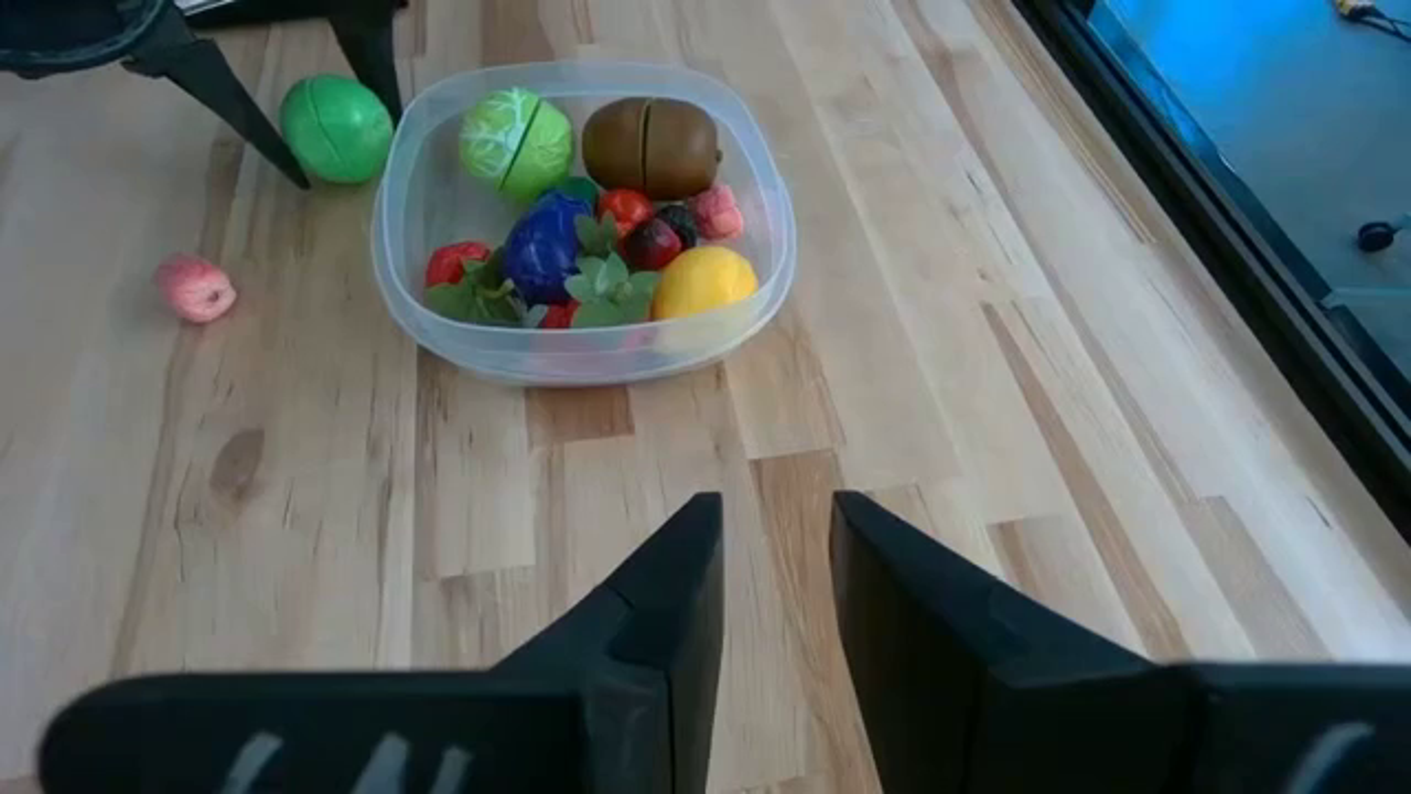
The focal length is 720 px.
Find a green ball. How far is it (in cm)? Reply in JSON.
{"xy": [336, 120], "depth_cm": 31.9}
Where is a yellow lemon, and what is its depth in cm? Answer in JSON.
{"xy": [708, 276], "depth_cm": 28.7}
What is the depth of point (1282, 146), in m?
2.165
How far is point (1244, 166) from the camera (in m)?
2.094
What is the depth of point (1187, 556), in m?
0.295
